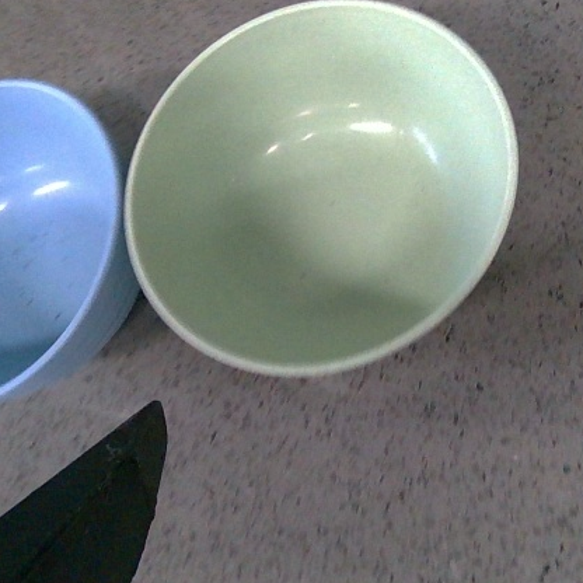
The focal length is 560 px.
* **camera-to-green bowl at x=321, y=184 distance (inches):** 9.3
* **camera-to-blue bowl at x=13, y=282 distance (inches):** 10.4
